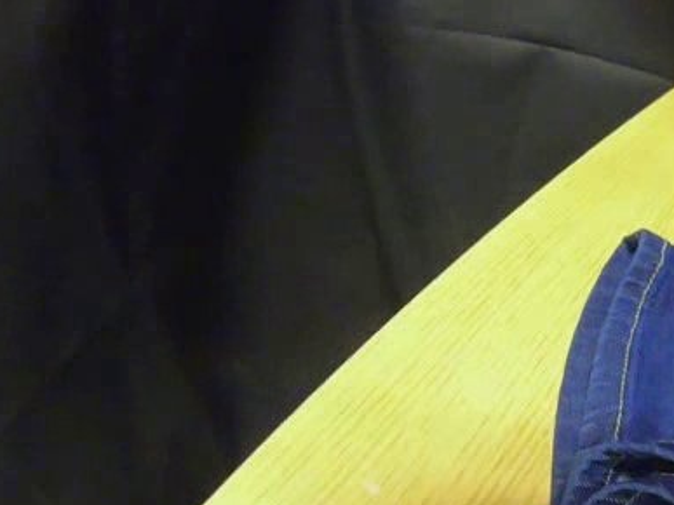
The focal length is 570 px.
Prompt: What's the extra depth of point 624,312 beyond point 516,498?
A. 4 cm
B. 6 cm
Response: A. 4 cm

Prompt: What's the extra depth of the hemmed cuffs near 603,422 beyond point 641,488?
A. 3 cm
B. 6 cm
Response: A. 3 cm

Prompt: What's the extra depth of point 552,437 beyond point 640,462 (cm)? No need to be exact.
Response: 3 cm

Prompt: What's the distance from my viewpoint to point 655,383?
A. 27 cm
B. 16 cm
C. 48 cm
D. 85 cm
Response: B. 16 cm

Prompt: For the log: distance between the hemmed cuffs near 603,422 and point 641,488?
A. 3 cm
B. 5 cm
Response: A. 3 cm

Prompt: Are the camera and point 518,451 separated by more than 8 cm?
A. Yes
B. No
Response: A. Yes

